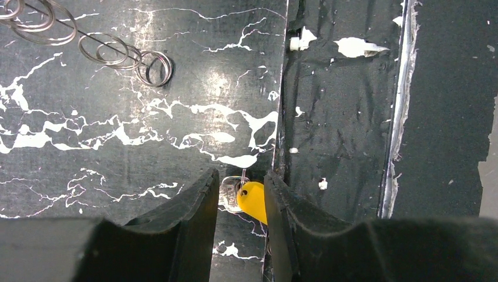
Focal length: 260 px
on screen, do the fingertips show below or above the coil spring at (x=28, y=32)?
The fingertips appear below the coil spring at (x=28, y=32) in the picture.
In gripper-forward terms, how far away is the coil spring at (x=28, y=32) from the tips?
9.6 cm forward.
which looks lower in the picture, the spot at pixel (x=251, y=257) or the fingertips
The spot at pixel (x=251, y=257) is lower in the picture.
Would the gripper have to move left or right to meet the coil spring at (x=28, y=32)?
Left, no doubt.
